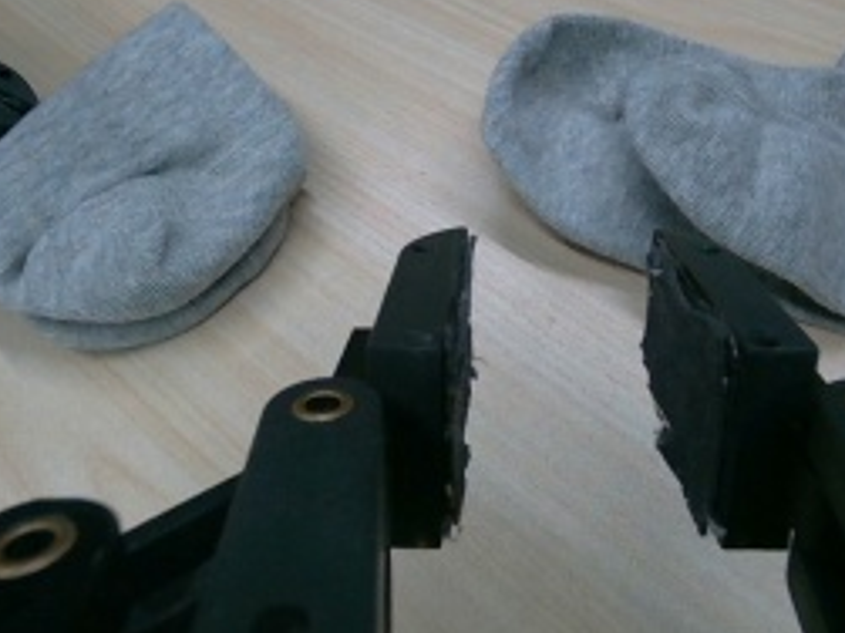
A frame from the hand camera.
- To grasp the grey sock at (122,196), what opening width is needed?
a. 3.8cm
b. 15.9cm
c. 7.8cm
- c
